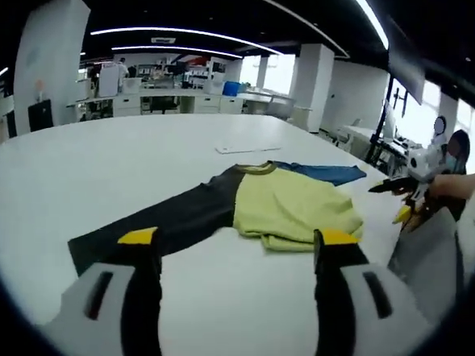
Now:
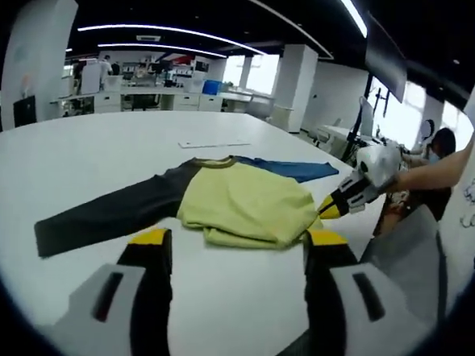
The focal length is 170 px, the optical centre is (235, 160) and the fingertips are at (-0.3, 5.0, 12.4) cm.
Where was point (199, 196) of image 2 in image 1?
[250, 204]
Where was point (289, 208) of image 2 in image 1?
[332, 213]
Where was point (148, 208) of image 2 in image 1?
[201, 218]
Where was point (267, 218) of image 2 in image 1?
[315, 224]
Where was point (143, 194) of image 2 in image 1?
[193, 204]
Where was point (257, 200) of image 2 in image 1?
[302, 206]
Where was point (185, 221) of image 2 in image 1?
[242, 230]
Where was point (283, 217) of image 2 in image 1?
[329, 222]
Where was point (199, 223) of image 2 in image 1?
[257, 231]
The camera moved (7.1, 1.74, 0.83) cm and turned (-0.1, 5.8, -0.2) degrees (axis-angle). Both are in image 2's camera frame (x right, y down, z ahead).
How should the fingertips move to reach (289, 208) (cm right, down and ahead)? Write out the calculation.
In image 1: (332, 213)
Lens distortion: too large to triangulate
Estimated depth ≈ 33.3 cm
Right of the camera ≈ 11.3 cm
Down from the camera ≈ 10.0 cm
From the fingertips = (right, down, depth) − fingertips = (11.3, 10.0, 33.3) − (-0.3, 5.0, 12.4) = (11.6, 5.0, 20.9) cm
Is that point where the fingertips would close? no
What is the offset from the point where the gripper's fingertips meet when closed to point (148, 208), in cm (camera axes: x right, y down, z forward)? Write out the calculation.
In image 1: (201, 218)
Lens distortion: too large to triangulate
Estimated depth ≈ 27.2 cm
Right of the camera ≈ -15.9 cm
Down from the camera ≈ 8.7 cm
From the fingertips = (right, down, depth) − fingertips = (-15.9, 8.7, 27.2) − (-0.3, 5.0, 12.4) = (-15.6, 3.7, 14.8) cm
Is that point where the fingertips would close? no
